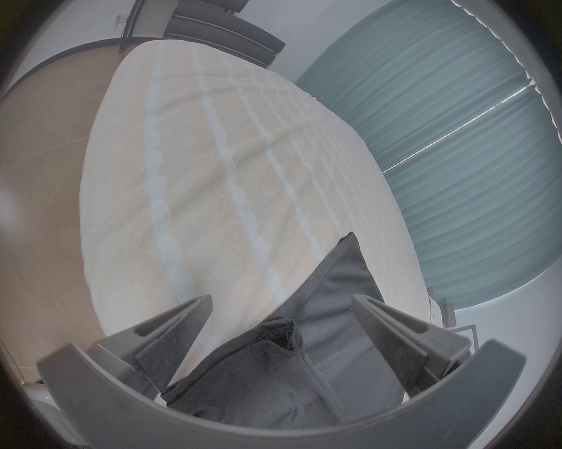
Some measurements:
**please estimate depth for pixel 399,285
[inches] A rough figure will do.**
It's about 15 in away.

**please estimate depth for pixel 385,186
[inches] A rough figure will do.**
It's about 33 in away.

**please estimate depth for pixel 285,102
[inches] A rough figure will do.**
It's about 13 in away.

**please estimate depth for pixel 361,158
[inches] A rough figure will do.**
It's about 25 in away.

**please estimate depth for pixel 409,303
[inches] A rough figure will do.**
It's about 17 in away.

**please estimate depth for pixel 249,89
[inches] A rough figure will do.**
It's about 10 in away.

